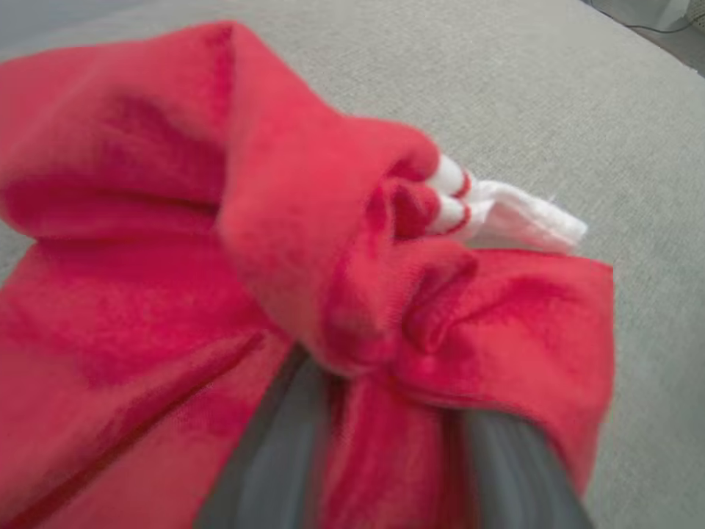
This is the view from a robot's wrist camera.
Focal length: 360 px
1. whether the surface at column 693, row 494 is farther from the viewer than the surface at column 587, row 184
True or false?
False.
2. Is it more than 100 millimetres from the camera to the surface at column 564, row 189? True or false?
True.
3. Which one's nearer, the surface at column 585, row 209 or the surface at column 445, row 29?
surface at column 585, row 209
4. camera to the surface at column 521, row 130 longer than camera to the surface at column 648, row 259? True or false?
True.
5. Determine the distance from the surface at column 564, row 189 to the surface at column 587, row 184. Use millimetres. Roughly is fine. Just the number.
21
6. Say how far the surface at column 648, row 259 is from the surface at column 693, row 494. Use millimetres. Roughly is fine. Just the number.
116
